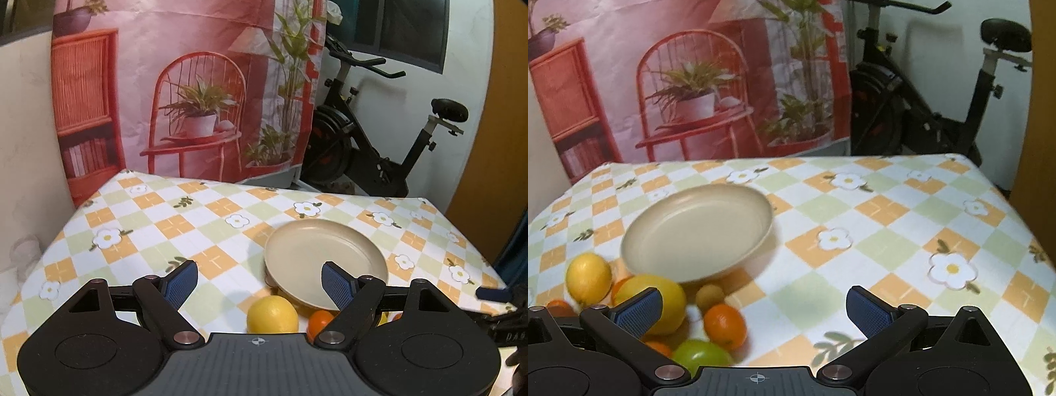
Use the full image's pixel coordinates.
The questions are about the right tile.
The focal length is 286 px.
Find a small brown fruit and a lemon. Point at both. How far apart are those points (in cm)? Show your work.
Small brown fruit: pixel (710, 296), depth: about 25.2 cm
Lemon: pixel (589, 278), depth: about 26.5 cm
Difference in the image plane: about 13.8 cm
Depth difference = 26.5 - 25.2 = 1.3 cm
Total distance = sqrt(difference in the image plane^2 + depth difference^2) = sqrt(13.8^2 + 1.3^2) = 13.9 cm
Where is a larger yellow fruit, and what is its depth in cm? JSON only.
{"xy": [673, 305], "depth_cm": 23.1}
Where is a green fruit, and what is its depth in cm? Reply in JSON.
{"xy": [701, 356], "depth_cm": 18.0}
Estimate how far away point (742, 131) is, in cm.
108.0
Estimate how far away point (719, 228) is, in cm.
36.5
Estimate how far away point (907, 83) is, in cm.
99.0
